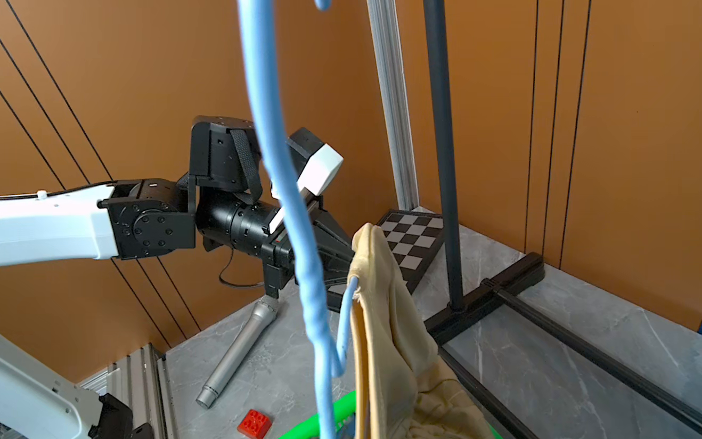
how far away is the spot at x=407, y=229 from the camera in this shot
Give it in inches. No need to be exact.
33 inches.
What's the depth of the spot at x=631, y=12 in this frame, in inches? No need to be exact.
19 inches.
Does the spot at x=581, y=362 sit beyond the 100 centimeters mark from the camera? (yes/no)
No.
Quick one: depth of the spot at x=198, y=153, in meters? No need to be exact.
0.35 meters.
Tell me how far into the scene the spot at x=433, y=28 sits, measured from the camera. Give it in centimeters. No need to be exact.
41 centimeters.
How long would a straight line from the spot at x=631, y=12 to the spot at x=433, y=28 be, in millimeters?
258 millimeters.
